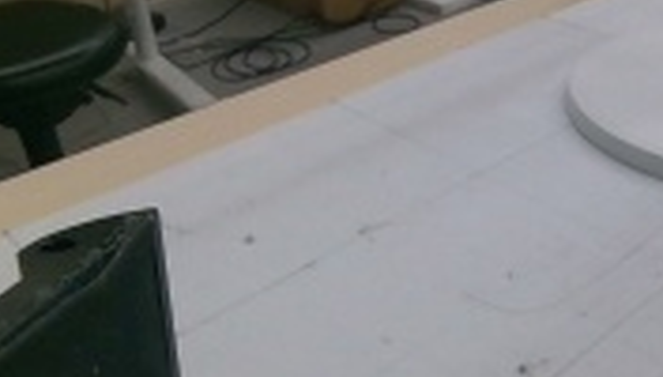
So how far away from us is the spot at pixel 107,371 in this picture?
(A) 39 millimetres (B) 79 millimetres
(B)
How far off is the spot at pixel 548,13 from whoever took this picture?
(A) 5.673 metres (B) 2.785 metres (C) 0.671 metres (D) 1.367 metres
(C)
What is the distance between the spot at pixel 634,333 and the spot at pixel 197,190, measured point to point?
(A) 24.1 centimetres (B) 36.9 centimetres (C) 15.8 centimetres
(A)
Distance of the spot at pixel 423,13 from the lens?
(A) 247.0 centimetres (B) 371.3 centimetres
(A)
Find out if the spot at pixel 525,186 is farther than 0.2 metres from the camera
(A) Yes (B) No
(A)
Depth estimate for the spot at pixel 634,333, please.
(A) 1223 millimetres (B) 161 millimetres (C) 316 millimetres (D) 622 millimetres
(C)
